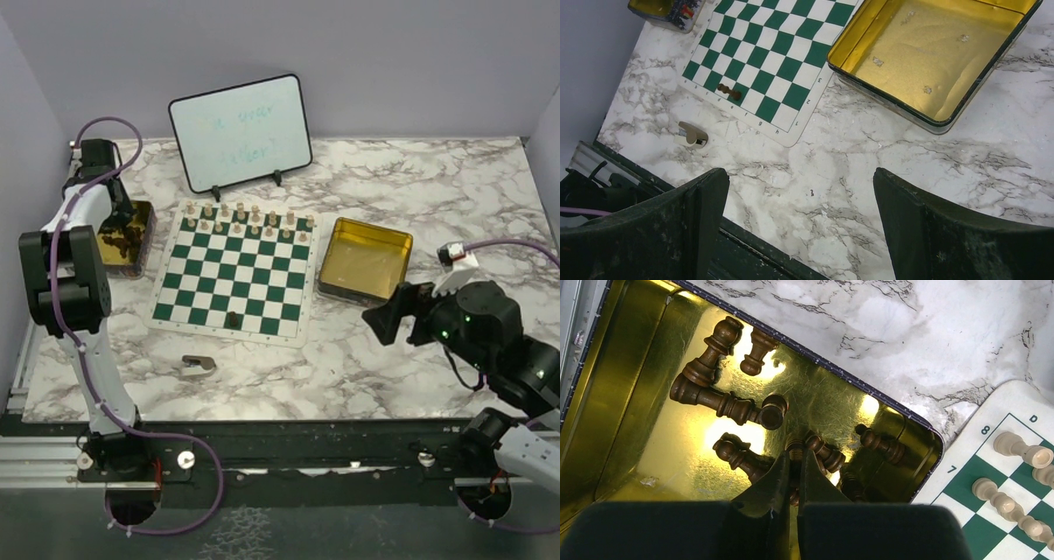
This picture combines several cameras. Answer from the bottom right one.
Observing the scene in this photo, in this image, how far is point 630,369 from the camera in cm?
14.6

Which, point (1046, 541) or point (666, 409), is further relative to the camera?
point (1046, 541)

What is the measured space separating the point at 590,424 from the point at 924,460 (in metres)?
0.179

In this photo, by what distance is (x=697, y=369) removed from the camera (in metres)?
0.148

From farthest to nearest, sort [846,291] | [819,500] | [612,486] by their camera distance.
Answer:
[612,486] → [846,291] → [819,500]

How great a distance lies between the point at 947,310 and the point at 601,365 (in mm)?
196

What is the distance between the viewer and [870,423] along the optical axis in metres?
0.176

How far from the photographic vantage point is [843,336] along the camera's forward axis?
16.5 centimetres

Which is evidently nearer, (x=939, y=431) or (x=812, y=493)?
(x=812, y=493)

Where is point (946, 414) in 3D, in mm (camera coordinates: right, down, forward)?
(99, -4, 180)

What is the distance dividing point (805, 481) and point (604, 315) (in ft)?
0.363

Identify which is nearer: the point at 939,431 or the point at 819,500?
the point at 819,500

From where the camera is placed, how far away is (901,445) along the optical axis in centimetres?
15.8

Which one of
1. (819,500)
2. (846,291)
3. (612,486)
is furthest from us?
(612,486)

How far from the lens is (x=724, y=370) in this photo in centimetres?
16.5

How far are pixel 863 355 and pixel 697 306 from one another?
107 mm

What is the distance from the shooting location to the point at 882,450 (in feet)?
0.539

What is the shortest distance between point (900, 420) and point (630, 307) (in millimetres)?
161

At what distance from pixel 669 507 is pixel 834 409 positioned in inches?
5.70

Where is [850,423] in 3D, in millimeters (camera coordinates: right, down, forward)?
(29, 2, 176)

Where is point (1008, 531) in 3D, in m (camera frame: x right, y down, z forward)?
(0.166, 0.091, 0.206)

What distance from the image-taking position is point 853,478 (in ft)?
0.604

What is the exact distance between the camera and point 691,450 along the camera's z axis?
0.178m
